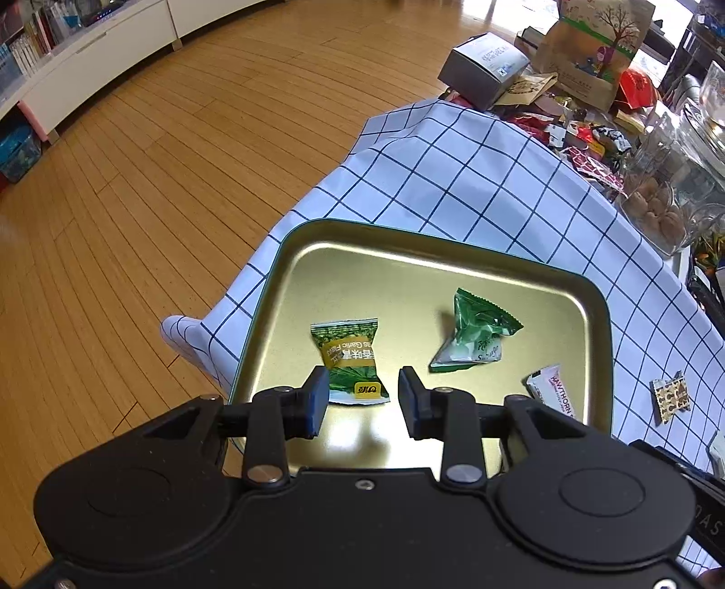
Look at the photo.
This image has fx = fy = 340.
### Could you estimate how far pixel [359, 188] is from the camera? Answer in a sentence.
Measured from the camera, pixel [359, 188] is 33.2 cm away.

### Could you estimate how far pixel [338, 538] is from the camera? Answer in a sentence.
Measured from the camera, pixel [338, 538] is 4.5 cm away.

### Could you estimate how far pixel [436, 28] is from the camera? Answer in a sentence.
Measured from the camera, pixel [436, 28] is 116.5 cm away.

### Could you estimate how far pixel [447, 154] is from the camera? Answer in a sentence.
Measured from the camera, pixel [447, 154] is 31.3 cm away.

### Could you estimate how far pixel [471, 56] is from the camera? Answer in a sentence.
Measured from the camera, pixel [471, 56] is 32.3 cm away.

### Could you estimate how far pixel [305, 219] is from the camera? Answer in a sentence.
Measured from the camera, pixel [305, 219] is 31.9 cm away.

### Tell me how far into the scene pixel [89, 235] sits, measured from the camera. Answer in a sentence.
The camera depth at pixel [89, 235] is 65.3 cm.

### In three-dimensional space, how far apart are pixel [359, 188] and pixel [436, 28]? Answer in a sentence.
distance from pixel [359, 188] to pixel [436, 28] is roughly 142.6 cm

